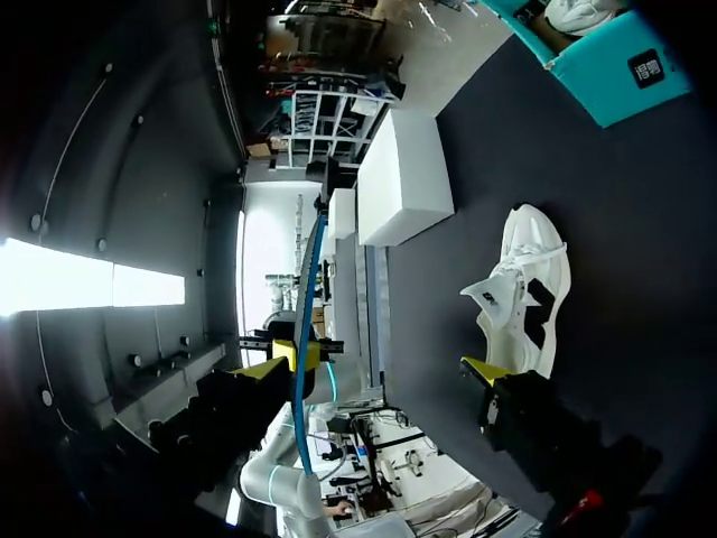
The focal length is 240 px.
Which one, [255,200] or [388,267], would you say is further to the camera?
[255,200]

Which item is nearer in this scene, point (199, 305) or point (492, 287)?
point (492, 287)

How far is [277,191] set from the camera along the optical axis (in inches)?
176.21

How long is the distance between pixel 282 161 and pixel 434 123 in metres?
4.822

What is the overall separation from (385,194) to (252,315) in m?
4.651

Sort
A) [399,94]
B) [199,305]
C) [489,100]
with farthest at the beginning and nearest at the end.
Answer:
1. [199,305]
2. [399,94]
3. [489,100]

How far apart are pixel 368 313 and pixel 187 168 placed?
403.5 cm

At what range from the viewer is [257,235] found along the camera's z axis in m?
4.402

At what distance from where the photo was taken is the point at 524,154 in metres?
0.306

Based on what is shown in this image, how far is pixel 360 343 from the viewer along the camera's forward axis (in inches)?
59.08

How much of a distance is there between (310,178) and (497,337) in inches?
186.08

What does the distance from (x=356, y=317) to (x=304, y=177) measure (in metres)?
3.978

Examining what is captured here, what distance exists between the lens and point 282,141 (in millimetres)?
3704

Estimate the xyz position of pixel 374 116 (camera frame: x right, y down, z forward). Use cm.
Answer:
(-0.8, -243.4, 299.3)

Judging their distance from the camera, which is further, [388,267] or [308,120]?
[308,120]

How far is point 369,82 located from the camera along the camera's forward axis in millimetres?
2405

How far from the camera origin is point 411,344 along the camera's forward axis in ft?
2.551

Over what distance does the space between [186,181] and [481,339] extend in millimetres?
4556

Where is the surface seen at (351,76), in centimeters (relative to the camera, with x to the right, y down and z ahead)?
(-33.0, -272.8, 235.9)

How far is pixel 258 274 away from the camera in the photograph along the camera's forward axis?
4387mm

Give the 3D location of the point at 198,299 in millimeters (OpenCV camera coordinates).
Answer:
(-3495, 475, 3694)

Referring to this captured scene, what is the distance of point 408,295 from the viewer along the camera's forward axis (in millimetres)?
794

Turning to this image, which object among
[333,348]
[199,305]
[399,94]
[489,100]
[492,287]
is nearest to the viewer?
[492,287]
